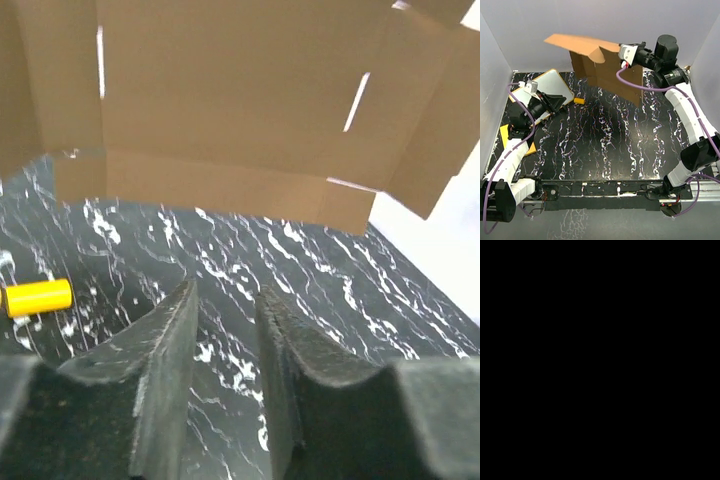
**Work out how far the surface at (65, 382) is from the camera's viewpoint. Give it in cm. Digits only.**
3.9

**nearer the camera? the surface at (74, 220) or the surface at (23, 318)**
surface at (23, 318)

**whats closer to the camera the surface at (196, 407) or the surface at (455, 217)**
surface at (196, 407)

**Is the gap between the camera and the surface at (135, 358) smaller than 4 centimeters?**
nope

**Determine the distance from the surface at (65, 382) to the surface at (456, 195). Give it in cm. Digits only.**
85.1

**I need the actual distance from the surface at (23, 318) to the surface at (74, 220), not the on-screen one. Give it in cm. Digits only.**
15.2

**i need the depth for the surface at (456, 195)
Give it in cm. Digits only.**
76.3

